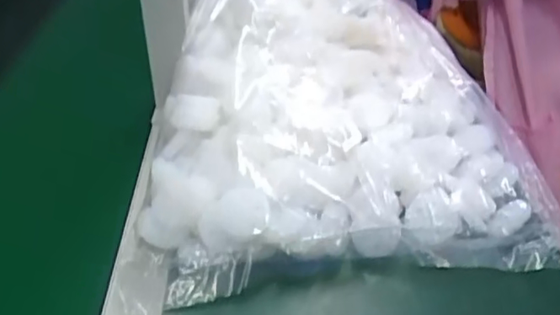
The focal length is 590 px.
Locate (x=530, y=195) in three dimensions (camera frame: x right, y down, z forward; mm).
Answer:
(197, 30, 452)

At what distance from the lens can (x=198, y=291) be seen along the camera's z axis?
40.8 centimetres

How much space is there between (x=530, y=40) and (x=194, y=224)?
2.133 ft

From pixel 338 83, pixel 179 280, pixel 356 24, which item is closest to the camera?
pixel 179 280

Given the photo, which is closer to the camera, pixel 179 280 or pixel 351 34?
pixel 179 280

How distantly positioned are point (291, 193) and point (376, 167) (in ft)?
0.220

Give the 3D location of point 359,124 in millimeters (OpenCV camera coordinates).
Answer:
(66, -28, 491)

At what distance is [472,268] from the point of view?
418 millimetres

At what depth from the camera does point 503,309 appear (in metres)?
0.428

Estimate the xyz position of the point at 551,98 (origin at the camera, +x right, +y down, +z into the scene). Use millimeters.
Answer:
(417, -90, 878)

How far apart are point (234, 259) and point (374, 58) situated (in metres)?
0.251

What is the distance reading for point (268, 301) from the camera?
0.414 metres

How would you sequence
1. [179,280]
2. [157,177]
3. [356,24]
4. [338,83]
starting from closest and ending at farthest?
[179,280], [157,177], [338,83], [356,24]

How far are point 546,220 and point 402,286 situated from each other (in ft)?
0.407

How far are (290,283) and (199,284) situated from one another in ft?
0.212

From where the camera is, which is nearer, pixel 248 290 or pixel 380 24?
pixel 248 290

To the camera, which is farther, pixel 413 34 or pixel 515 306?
pixel 413 34

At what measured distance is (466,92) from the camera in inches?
21.64

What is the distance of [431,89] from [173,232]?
26.0 cm

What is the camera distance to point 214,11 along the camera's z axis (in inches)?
24.09

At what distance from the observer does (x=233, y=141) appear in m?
0.458

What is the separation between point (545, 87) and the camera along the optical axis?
0.872 metres

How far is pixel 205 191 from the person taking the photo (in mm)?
442
